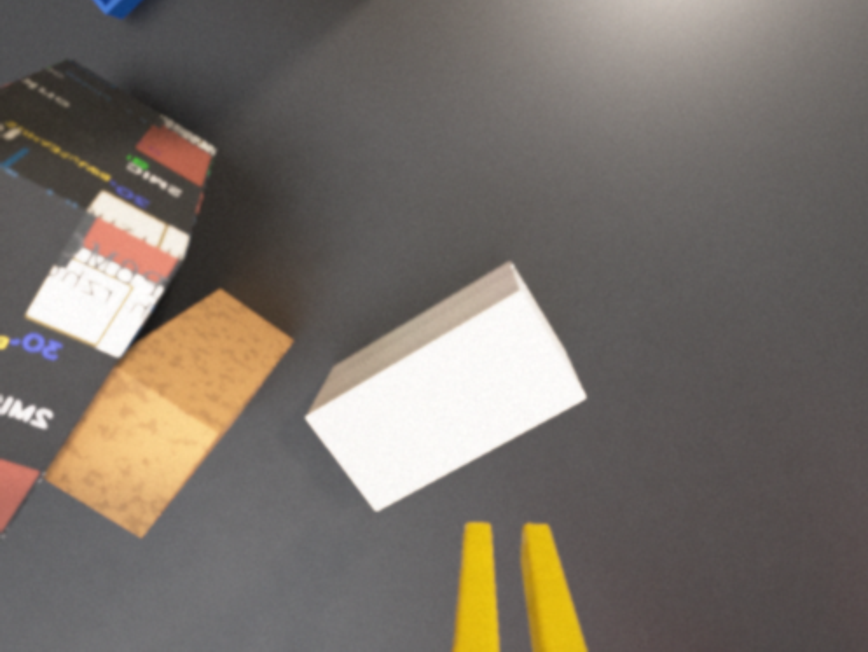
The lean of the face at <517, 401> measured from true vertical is 90 degrees.
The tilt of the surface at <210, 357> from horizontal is 90 degrees.
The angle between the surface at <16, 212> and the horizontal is 20 degrees.
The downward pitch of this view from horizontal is 72 degrees.
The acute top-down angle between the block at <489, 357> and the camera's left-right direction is 32 degrees.
